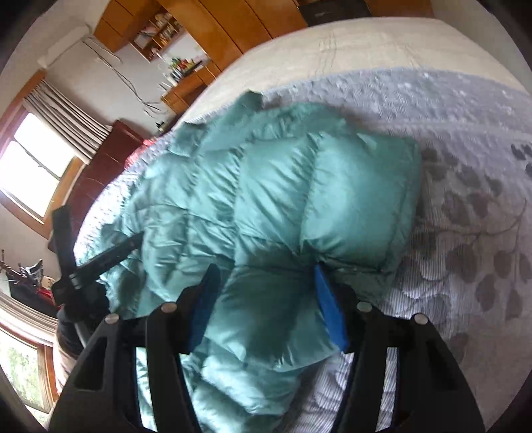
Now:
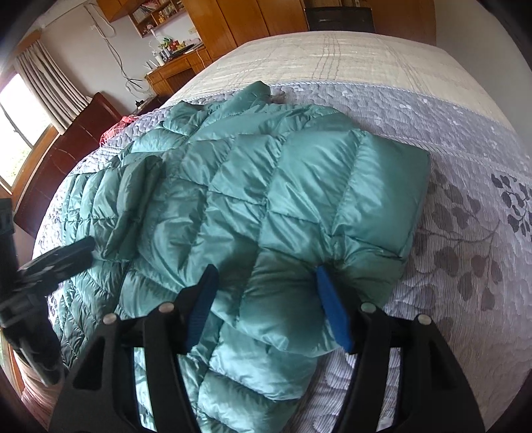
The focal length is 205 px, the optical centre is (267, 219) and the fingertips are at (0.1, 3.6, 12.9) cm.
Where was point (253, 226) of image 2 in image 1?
[228, 247]
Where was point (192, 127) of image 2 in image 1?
[192, 147]
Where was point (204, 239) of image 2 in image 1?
[188, 257]
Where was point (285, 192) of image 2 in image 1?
[251, 211]
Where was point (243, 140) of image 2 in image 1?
[207, 161]
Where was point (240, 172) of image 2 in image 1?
[206, 196]
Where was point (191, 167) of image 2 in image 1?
[174, 192]
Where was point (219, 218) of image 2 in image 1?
[197, 241]
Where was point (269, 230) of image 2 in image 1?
[241, 250]
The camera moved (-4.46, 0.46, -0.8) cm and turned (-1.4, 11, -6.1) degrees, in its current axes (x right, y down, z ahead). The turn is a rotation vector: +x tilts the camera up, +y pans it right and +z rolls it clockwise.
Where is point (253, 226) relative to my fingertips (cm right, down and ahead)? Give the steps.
Match in image 1: (228, 247)
Lens distortion: small
Corrected for the turn = (228, 247) rotated by (1.4, -11, 6.1) degrees = (183, 237)
Parallax in x = 183 - 253 = -70 px
Pixels from centre = 183 - 267 = -84 px
Depth = (focal length * move right - pixels from centre * move ahead) / parallax = (205 * (-4.46) - (-84) * (-0.8)) / (-70) = (-914.3 - 67.2) / (-70) = -981.5 / (-70) = 14.0 cm
Right of the camera = (x - centre x) * depth / focal length = (253 - 267) * 14.0 / 205 = -1.0 cm
Down from the camera = (y - centre y) * depth / focal length = (226 - 219) * 14.0 / 205 = 0.5 cm
From the fingertips = (right, down, depth) - fingertips = (-1.0, 0.5, 14.0) - (0.1, 3.6, 12.9) = (-1.1, -3.1, 1.1) cm
Between the fingers? no
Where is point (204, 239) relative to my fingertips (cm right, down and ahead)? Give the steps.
Match in image 1: (188, 257)
Lens distortion: small
Corrected for the turn = (188, 257) rotated by (1.4, -11, 6.1) degrees = (135, 244)
Parallax in x = 135 - 204 = -69 px
Pixels from centre = 135 - 267 = -132 px
Depth = (focal length * move right - pixels from centre * move ahead) / parallax = (205 * (-4.46) - (-132) * (-0.8)) / (-69) = (-914.3 - 105.6) / (-69) = -1019.9 / (-69) = 14.8 cm
Right of the camera: about -4.7 cm
Down from the camera: about 1.5 cm
From the fingertips = (right, down, depth) - fingertips = (-4.7, 1.5, 14.8) - (0.1, 3.6, 12.9) = (-4.8, -2.1, 1.9) cm
Between the fingers? no
